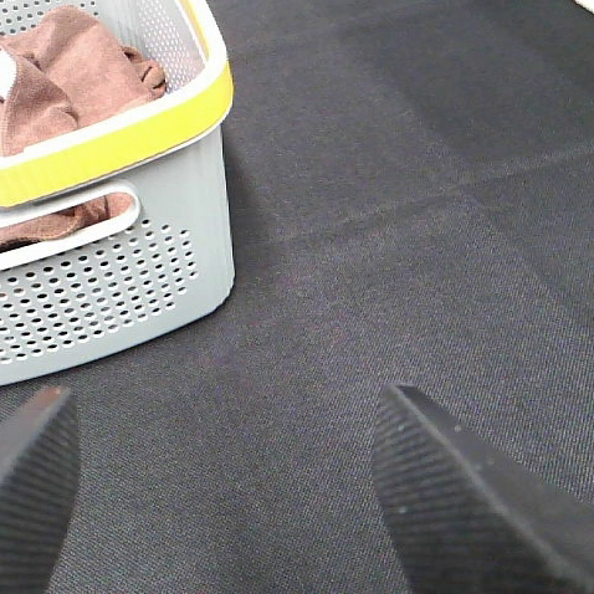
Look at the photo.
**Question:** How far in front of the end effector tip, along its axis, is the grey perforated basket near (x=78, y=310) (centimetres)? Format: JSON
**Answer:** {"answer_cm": 25.2}

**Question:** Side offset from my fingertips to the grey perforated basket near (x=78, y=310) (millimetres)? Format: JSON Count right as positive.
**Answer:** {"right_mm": -88}

